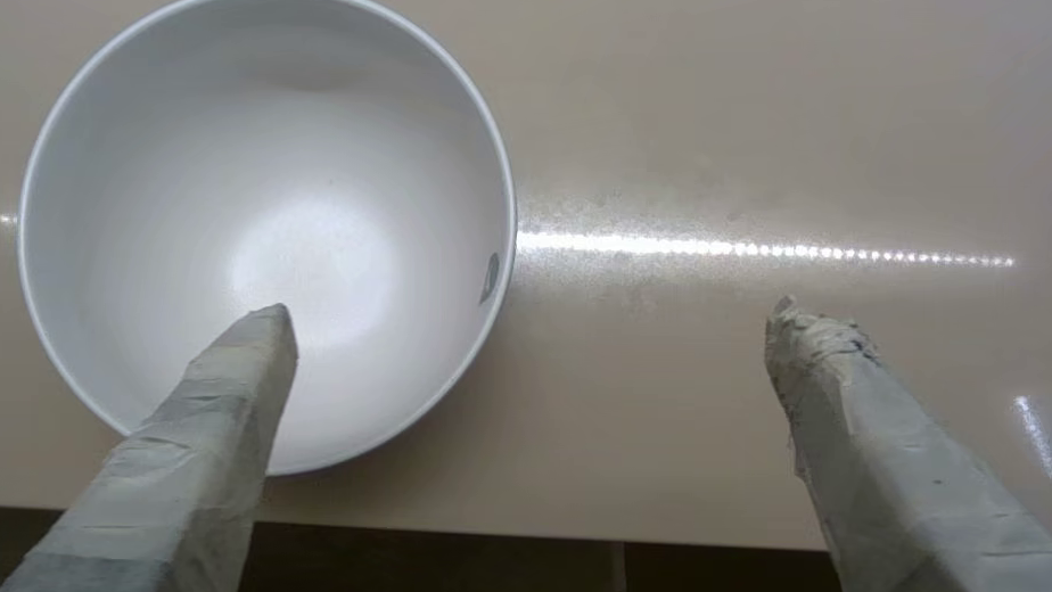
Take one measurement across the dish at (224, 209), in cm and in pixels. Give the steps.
Actual size ≈ 11.2 cm
Edges: (31, 156), (507, 288)
Apparent size = sqrt((507 - 31)^2 + (288 - 156)^2) = 494 px
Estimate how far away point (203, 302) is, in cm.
20.2
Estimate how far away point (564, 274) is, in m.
0.228
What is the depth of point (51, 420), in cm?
22.4
